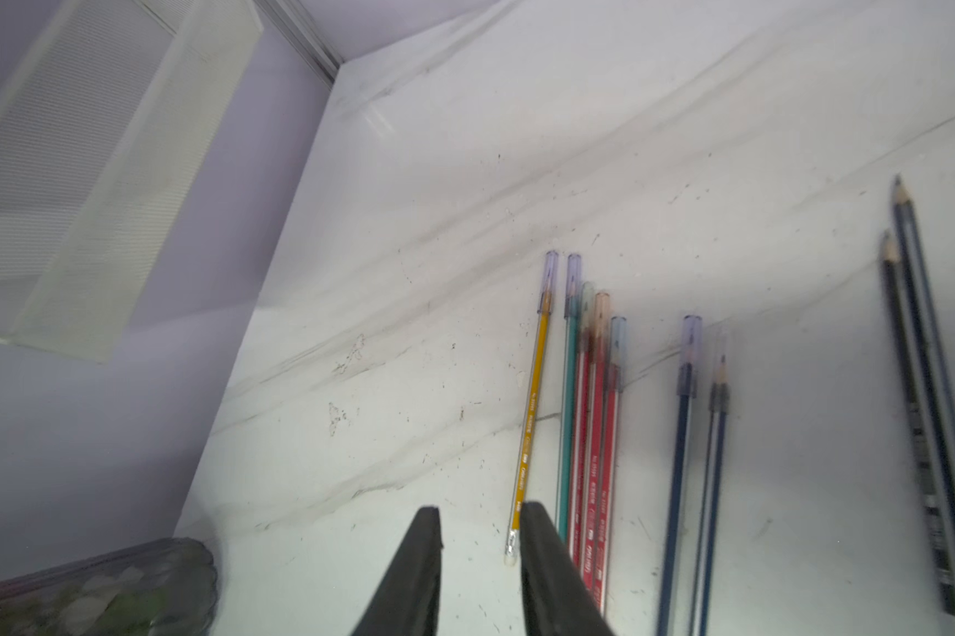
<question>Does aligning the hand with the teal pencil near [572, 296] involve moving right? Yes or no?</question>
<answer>yes</answer>
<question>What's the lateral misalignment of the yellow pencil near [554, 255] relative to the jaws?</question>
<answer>5.9 centimetres to the right, more or less.</answer>
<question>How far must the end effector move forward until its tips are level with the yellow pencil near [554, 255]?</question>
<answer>Estimated 21.7 centimetres.</answer>
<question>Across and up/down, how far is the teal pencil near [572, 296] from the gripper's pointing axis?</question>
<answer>Go 6.9 centimetres to the right and 2.4 centimetres down.</answer>
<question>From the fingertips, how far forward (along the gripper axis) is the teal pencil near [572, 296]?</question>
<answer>The teal pencil near [572, 296] is 18.7 centimetres ahead.</answer>
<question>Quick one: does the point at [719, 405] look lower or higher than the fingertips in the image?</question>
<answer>In the image, the point at [719, 405] appears higher than the fingertips.</answer>
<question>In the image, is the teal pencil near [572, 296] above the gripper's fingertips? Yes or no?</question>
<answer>Yes.</answer>
